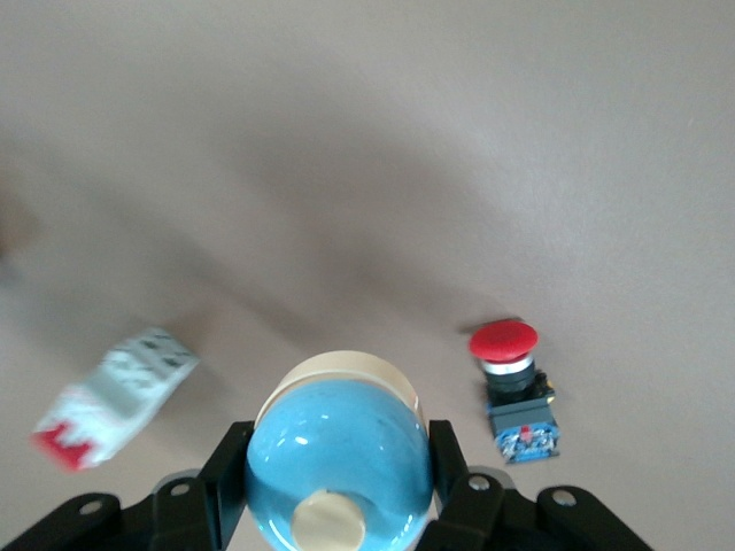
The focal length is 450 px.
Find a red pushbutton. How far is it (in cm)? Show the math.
Position in the image: (503, 341)
Edge pixels: (470, 340), (536, 340)
Span in the image = 536 - 470 = 66 px
True span ≈ 3.6 cm
Distance from the camera = focal length · true span / span in the image = 450 · 3.6 / 66 = 24.5 cm
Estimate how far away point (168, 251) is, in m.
0.288
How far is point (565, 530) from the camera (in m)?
0.093
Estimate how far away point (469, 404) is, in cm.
28.4
